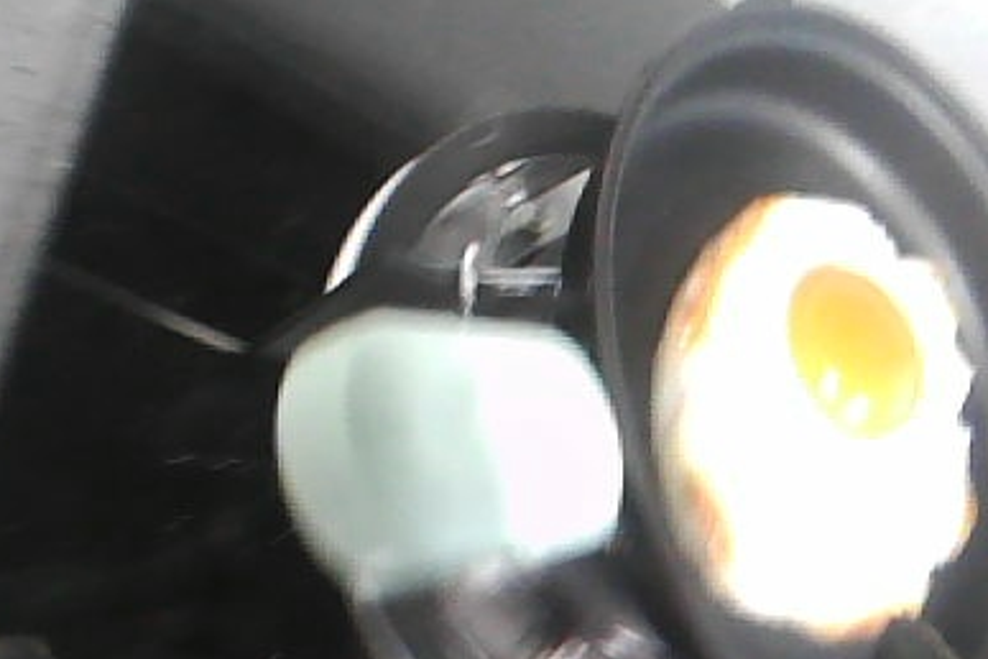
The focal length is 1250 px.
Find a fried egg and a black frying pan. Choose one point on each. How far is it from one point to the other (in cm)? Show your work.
Fried egg: pixel (810, 366), depth: about 26.7 cm
Black frying pan: pixel (782, 98), depth: about 27.4 cm
Offset in the image plane: about 5.9 cm
Depth offset = 27.4 - 26.7 = 0.7 cm
Straight-line distance = sqrt(offset in the image plane^2 + depth offset^2) = sqrt(5.9^2 + 0.7^2) = 5.9 cm
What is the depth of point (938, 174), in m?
0.298
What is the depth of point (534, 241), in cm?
30.3
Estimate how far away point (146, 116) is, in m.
0.266
